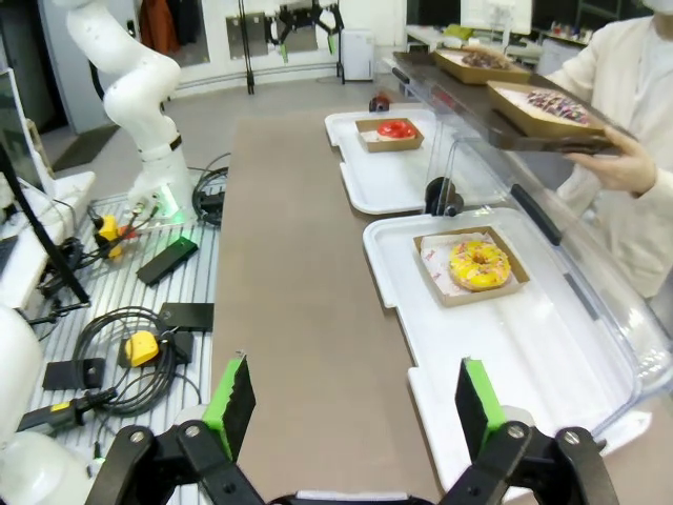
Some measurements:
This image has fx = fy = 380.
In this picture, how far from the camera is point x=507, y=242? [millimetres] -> ~569 mm
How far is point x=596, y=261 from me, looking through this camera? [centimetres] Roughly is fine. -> ~32 cm
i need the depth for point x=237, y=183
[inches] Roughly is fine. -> ~31 in
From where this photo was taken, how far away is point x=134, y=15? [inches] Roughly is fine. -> ~115 in
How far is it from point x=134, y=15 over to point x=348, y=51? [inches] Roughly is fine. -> ~91 in
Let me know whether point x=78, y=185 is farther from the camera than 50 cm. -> Yes
